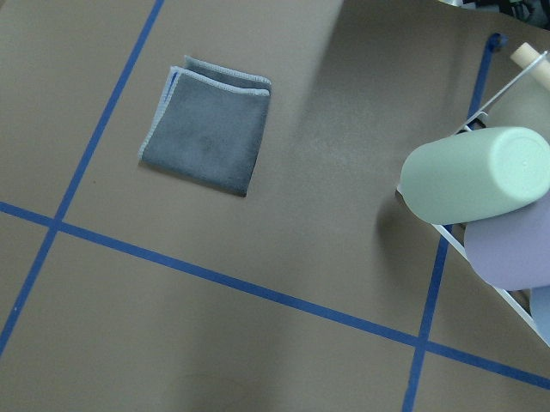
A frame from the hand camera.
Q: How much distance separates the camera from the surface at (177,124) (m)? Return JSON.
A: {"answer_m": 0.440}
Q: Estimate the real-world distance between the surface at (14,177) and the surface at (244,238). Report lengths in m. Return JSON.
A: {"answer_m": 0.266}
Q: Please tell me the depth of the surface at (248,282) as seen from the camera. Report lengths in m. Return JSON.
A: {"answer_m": 0.411}
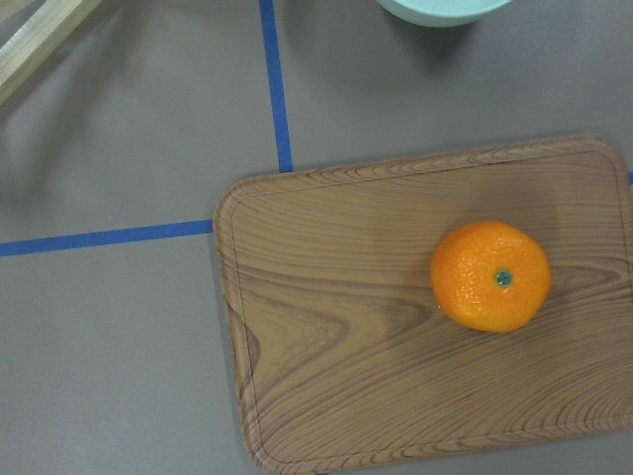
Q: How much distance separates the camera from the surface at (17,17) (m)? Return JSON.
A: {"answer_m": 0.333}
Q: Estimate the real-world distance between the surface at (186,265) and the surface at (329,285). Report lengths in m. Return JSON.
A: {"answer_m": 0.106}
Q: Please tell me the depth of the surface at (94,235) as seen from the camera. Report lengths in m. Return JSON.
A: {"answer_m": 0.336}
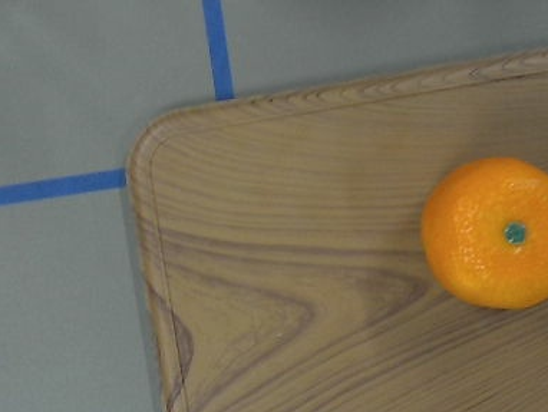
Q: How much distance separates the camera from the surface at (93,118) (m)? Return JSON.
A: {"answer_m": 0.363}
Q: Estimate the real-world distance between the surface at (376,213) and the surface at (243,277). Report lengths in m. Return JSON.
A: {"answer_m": 0.077}
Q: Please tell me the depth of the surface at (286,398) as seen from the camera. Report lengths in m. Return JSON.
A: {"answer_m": 0.348}
